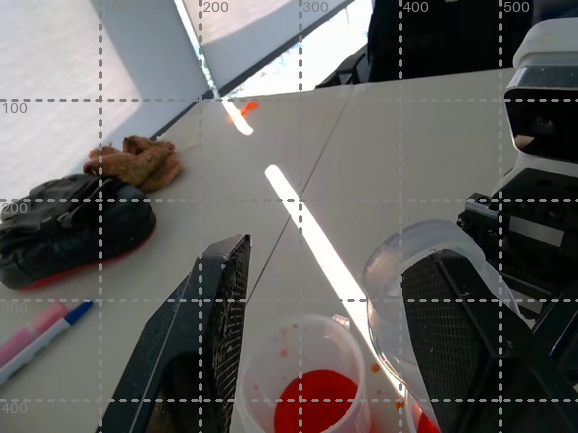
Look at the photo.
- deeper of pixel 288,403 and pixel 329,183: pixel 329,183
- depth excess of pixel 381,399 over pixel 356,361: 1.8 inches
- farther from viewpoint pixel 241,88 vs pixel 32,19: pixel 241,88
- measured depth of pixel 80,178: 20.6 inches
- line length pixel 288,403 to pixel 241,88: 46.3 inches
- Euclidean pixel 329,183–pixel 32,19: 26.7 inches
